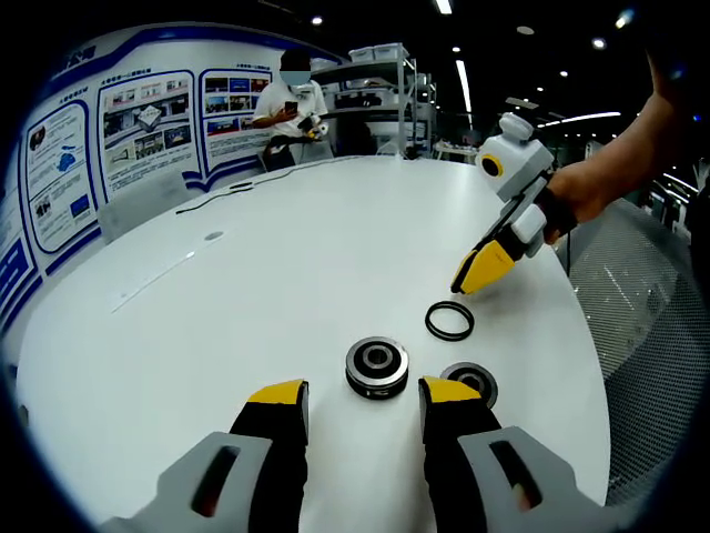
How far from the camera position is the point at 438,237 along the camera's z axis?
0.345 metres

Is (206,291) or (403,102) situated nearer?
(206,291)

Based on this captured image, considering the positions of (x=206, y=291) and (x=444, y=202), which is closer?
(x=206, y=291)

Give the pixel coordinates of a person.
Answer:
(290, 101)

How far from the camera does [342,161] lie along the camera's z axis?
1.270 m

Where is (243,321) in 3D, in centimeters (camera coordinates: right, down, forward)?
(-11.1, 4.6, 20.2)

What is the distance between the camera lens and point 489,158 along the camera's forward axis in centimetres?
19.5

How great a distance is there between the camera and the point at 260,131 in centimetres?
209.4

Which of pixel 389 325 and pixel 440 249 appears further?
pixel 440 249

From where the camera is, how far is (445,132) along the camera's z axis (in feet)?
13.706

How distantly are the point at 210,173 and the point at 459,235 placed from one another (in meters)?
2.347

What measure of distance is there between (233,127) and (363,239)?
239.9cm

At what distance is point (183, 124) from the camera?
4.273 feet

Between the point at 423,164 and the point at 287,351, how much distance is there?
47.58 inches

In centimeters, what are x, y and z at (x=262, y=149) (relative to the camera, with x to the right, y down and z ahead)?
(-109.9, -139.0, 222.8)

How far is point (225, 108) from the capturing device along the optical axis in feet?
5.244

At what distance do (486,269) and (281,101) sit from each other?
62.27 inches

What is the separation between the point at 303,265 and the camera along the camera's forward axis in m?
0.283
